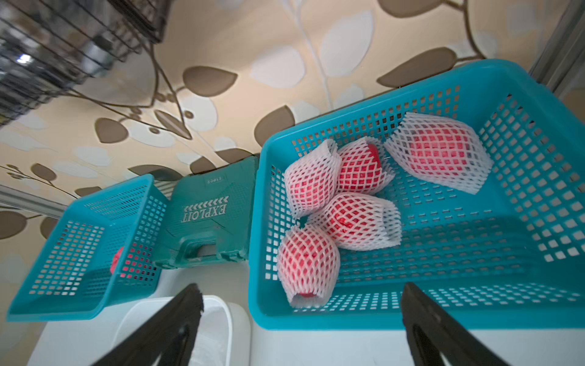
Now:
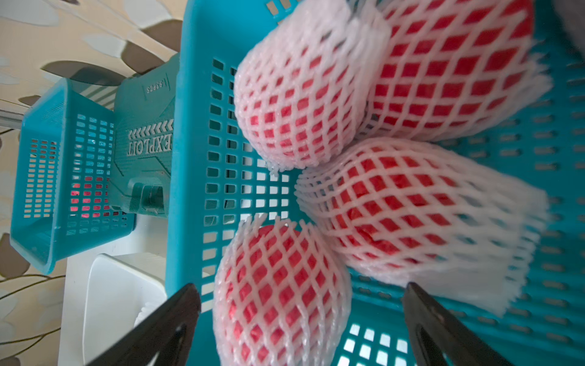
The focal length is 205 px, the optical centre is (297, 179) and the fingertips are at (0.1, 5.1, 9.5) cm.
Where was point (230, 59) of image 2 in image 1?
[278, 166]
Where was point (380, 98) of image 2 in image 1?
[341, 179]
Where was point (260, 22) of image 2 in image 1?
[290, 153]
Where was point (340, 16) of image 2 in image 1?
[325, 155]
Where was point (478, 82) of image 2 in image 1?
[368, 172]
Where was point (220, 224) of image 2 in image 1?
[271, 239]
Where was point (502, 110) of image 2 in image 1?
[379, 182]
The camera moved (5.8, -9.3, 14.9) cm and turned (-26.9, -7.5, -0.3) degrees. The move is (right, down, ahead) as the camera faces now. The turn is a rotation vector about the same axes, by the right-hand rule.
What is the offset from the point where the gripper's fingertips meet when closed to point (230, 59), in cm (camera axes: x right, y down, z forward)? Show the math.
Same point in image 1: (278, 166)
Lens distortion: small
Corrected for the turn = (278, 166) rotated by (26.9, 7.5, 0.3) degrees = (305, 58)
Disparity in x = 305 - 230 = 75 px
Pixels from centre = 305 - 297 = 8 px
Depth = (focal length × move right - pixels from centre × move ahead) / disparity = (205 × 5.8 - 8 × 14.9) / 75 = (1189 - 119.2) / 75 = 1069.8 / 75 = 14.3 cm
Right of the camera ≈ -4.7 cm
Down from the camera ≈ -7.8 cm
Offset = (right, down, depth) - fingertips = (-4.7, -7.8, 14.3) - (0.1, 5.1, 9.5) = (-4.8, -12.9, 4.8) cm
Between the fingers? no
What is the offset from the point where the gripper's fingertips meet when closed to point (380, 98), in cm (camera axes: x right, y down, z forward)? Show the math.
Same point in image 1: (341, 179)
Lens distortion: small, but non-square pixels can throw off triangulation
Depth by eye ≈ 11.0 cm
Right of the camera ≈ 4.5 cm
Down from the camera ≈ -4.0 cm
Offset = (right, down, depth) - fingertips = (4.5, -4.0, 11.0) - (0.1, 5.1, 9.5) = (4.4, -9.1, 1.5) cm
Between the fingers? no
